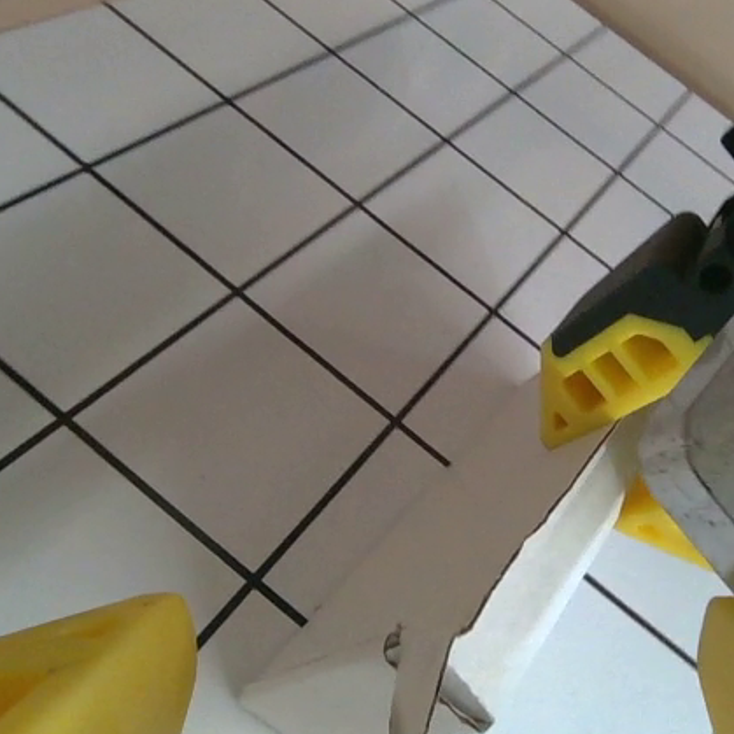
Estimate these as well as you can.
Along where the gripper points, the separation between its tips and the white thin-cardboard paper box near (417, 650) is 4 centimeters.
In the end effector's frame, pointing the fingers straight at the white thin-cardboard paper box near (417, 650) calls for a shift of 1 centimeter left and 4 centimeters down.
